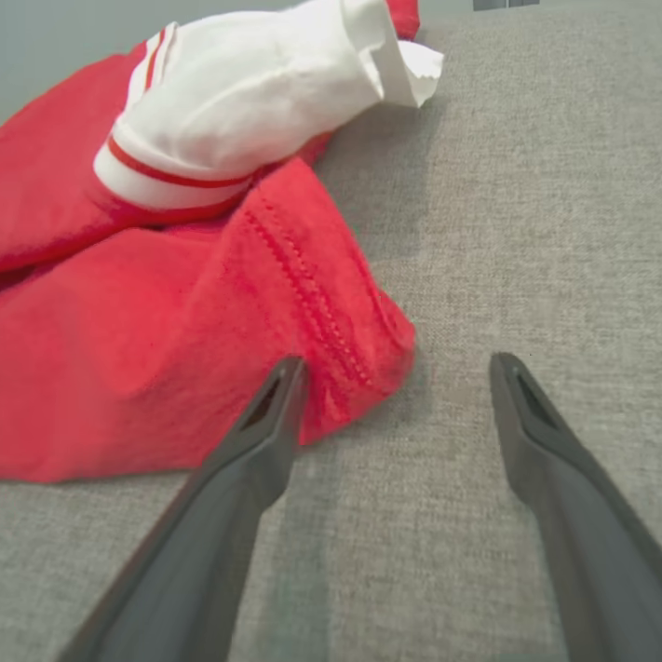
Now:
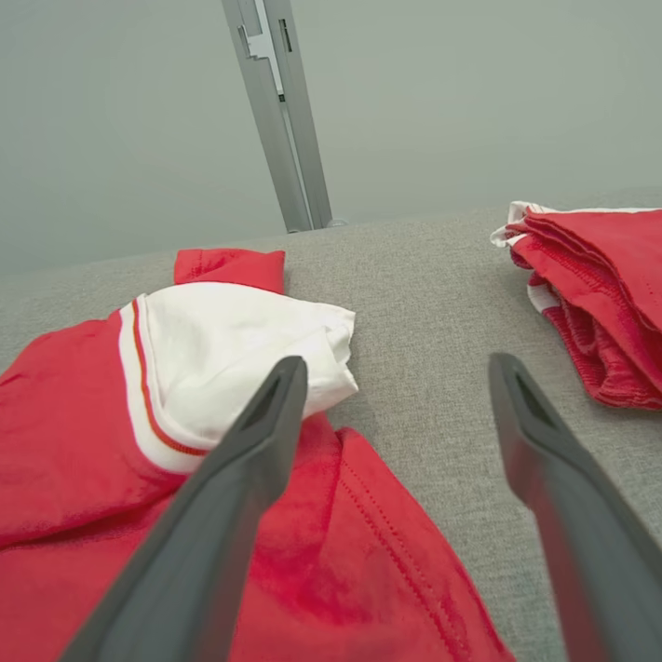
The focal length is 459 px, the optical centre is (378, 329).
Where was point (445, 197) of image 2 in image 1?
out of view
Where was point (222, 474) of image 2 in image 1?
on the gripper
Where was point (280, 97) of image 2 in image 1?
out of view
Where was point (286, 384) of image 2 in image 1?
on the gripper
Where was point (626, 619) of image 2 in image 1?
on the gripper
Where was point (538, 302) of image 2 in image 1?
out of view
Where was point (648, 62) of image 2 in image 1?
out of view
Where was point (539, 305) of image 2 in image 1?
out of view
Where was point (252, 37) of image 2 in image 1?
out of view
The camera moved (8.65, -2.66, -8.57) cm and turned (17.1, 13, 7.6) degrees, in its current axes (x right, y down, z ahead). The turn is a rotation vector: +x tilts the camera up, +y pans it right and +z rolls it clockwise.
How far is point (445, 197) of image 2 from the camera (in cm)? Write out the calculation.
Same point in image 1: out of view, so can't triangulate
Depth by eye ≈ 69.9 cm
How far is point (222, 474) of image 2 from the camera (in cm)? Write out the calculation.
Same point in image 1: it moves with the camera, so can't triangulate
Depth by eye ≈ 7.3 cm
